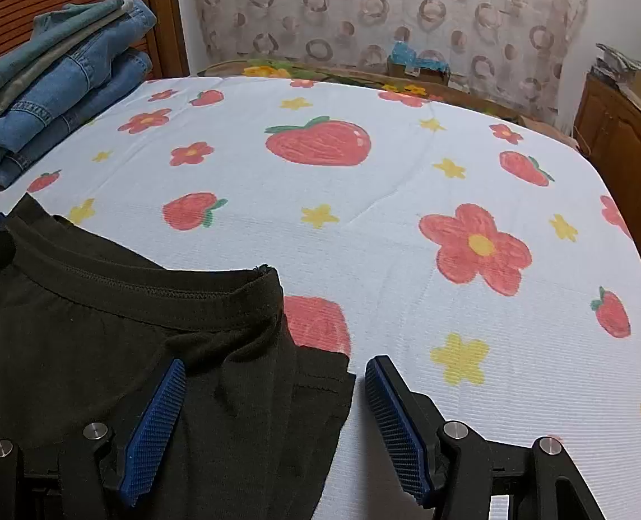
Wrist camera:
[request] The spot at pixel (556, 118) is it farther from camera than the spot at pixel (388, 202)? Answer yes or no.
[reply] Yes.
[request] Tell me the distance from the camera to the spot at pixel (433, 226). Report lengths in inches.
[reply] 7.6
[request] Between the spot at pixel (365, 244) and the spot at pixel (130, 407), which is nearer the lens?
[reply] spot at pixel (130, 407)
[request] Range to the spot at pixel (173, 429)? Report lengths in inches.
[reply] 4.0
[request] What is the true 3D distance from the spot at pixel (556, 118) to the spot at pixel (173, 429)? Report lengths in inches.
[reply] 81.8
